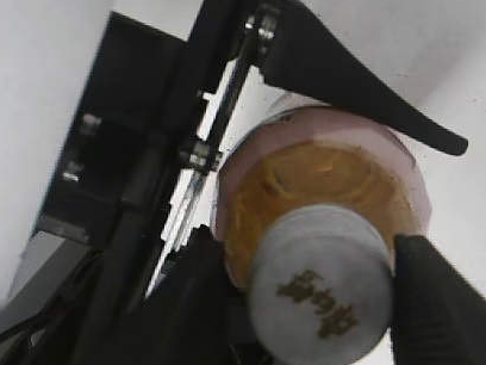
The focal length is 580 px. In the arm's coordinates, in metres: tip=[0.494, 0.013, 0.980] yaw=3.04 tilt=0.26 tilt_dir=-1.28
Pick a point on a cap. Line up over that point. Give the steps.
Cap: pixel (322, 285)
Where the gripper would land: (310, 283)
Error right in the image ≈ 0.003 m
Error up in the image ≈ 0.005 m
Image right, in the arm's axes = (cos(yaw), sin(yaw)) = (cos(3.04), sin(3.04)) = (-0.995, 0.101)
Image up, in the arm's axes = (-sin(yaw), cos(yaw)) = (-0.101, -0.995)
Move = error right × image right + error up × image up = 0.003 × (-0.995, 0.101) + 0.005 × (-0.101, -0.995) = (-0.003, -0.005) m
Goal = tip + move = (0.494, 0.013) + (-0.003, -0.005) = (0.491, 0.008) m
Distance to move = √((-0.003)² + (-0.005)²) = 0.006 m
Lined up before moving (within 0.02 m)? 0.006 < 0.02, so yes
